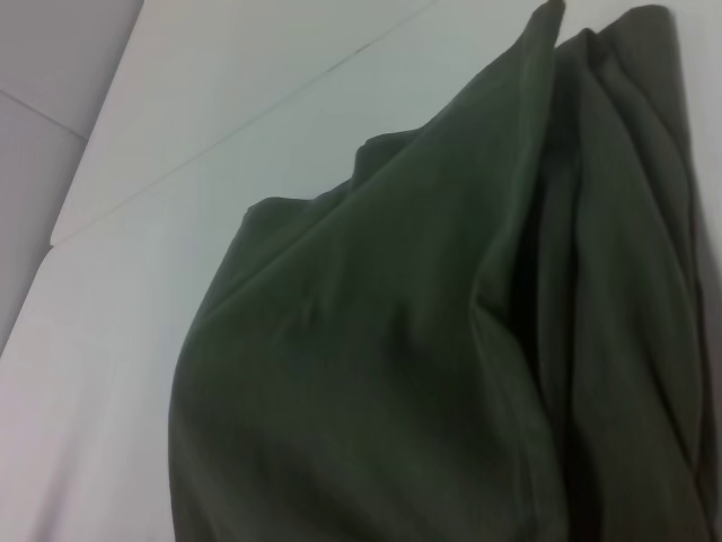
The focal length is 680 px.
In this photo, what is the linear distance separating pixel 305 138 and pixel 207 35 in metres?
0.37

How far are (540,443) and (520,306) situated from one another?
5.3cm

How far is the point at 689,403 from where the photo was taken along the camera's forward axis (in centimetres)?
20.4

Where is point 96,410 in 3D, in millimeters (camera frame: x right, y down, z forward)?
(-219, 111, 558)

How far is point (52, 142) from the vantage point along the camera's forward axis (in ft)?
3.16

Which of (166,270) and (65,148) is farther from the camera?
(65,148)

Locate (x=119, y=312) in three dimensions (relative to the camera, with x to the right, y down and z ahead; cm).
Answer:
(-22.2, 3.5, 61.6)

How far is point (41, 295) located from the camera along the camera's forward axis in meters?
0.83

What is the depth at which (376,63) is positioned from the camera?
0.45 metres

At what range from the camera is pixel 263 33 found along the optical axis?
64.3 centimetres

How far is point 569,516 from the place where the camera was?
214 millimetres

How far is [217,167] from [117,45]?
23.70 inches

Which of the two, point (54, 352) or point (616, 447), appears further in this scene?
point (54, 352)

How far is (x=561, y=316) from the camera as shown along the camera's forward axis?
24.2 centimetres

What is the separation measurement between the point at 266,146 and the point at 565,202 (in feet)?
1.04

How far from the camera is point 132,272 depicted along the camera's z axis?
2.079ft

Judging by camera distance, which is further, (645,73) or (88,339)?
(88,339)
